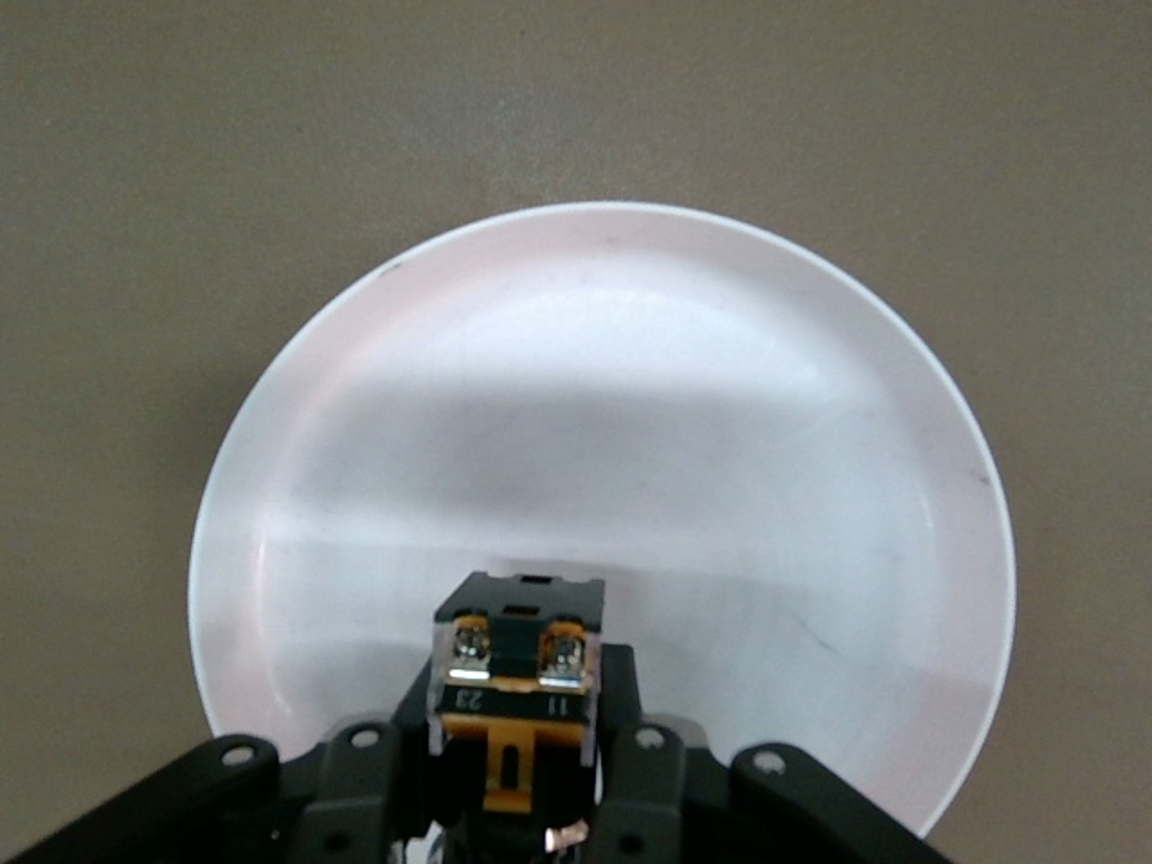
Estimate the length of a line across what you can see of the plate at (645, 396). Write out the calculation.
Real size ~ 17.5 cm
Edge pixels: (220, 451), (1010, 545)
Apparent size = sqrt((1010 - 220)**2 + (545 - 451)**2) = 796 px
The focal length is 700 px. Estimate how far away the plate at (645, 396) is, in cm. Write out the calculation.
Distance from the camera = focal length * real size / apparent size = 700 * 17.5 / 796 = 15.4 cm
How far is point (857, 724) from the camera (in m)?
0.171
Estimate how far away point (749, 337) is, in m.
0.160
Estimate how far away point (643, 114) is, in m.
0.162
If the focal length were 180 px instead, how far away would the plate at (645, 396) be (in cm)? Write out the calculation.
Distance from the camera = focal length * real size / apparent size = 180 * 17.5 / 796 = 4.0 cm
